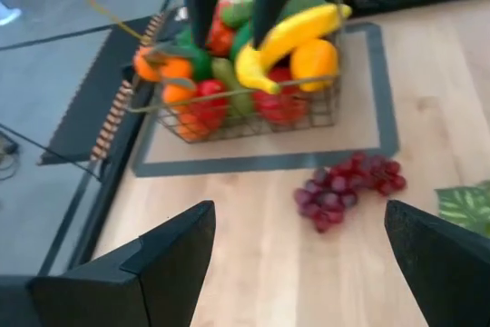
If you removed whichever of the cucumber at x=222, y=68 or the banana at x=313, y=23 is further left in the image, which would remain?
the banana

If this photo were turned upside down, would the banana at x=313, y=23 show up to the right or left of the cucumber at x=222, y=68?
left

